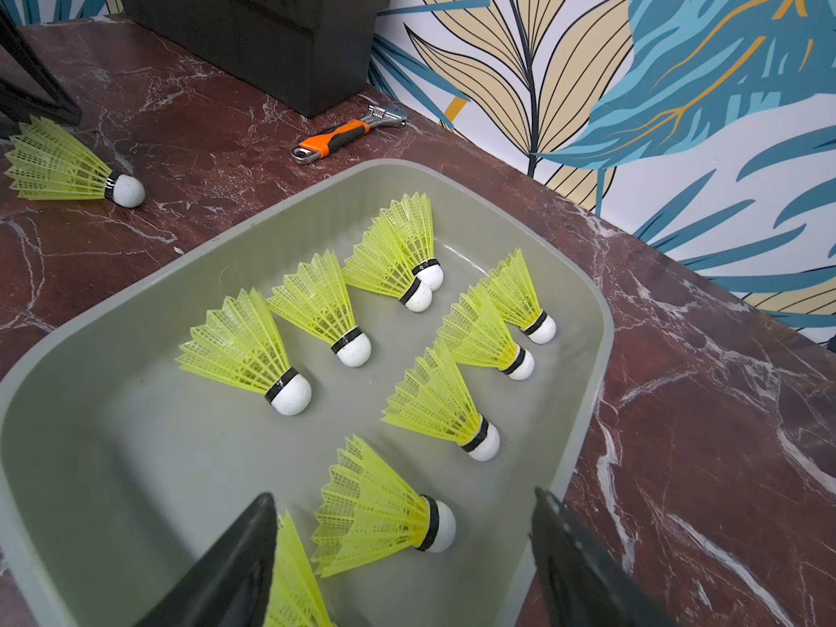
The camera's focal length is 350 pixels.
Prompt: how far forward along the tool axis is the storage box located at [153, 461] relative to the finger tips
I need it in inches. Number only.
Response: 3

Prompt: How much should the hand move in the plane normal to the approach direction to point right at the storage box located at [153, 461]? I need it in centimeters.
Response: left by 15 and down by 8

